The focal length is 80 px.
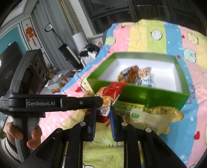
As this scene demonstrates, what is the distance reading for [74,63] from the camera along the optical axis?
1.27 metres

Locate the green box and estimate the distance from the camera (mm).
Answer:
(142, 93), 152 mm

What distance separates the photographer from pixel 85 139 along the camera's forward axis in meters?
0.06

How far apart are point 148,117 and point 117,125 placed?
0.07 metres

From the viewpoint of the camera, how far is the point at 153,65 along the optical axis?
27.2 centimetres

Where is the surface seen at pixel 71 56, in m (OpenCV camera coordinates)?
(-0.513, -0.518, 1.169)

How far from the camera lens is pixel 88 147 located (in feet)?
0.48

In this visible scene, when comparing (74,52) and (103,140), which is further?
(74,52)

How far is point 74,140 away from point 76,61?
137.8 cm

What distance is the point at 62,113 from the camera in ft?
0.81

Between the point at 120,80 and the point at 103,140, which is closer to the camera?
the point at 103,140

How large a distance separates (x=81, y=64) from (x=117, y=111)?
1330 millimetres

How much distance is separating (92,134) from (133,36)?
54.3cm

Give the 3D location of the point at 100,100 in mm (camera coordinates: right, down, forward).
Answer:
(-5, 18, 123)

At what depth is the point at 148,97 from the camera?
0.497 feet

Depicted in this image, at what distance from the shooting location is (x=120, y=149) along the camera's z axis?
0.416ft

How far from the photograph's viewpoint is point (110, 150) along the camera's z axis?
130mm

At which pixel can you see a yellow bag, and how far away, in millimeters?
(155, 116), 112 millimeters

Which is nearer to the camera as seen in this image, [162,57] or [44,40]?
[162,57]
